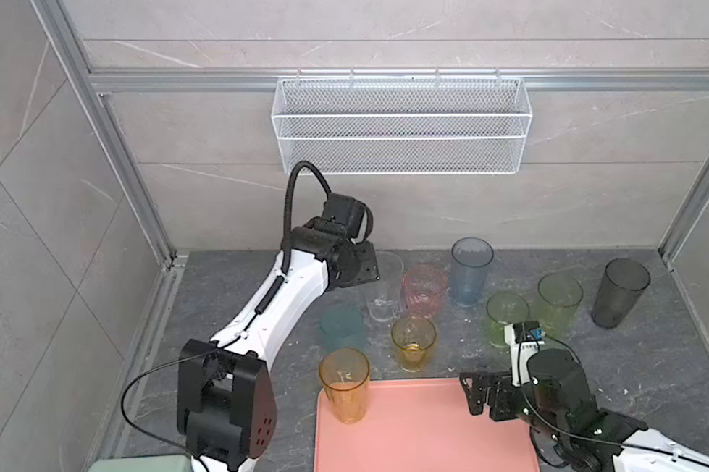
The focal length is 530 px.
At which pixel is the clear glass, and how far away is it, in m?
(382, 310), 1.094 m
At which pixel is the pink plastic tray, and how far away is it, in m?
(416, 447), 0.927 m
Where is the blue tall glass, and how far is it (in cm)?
(471, 261), 103.4 cm
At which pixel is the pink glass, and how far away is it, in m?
(424, 286), 1.109 m
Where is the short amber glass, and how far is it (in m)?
(412, 336), 1.047 m
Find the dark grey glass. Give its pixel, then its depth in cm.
(625, 280), 100.5 cm
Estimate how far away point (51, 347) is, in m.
0.861
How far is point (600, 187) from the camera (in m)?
1.140
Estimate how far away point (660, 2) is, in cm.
85.5
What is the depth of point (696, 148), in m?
1.066
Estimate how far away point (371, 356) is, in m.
1.055
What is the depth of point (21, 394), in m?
0.801
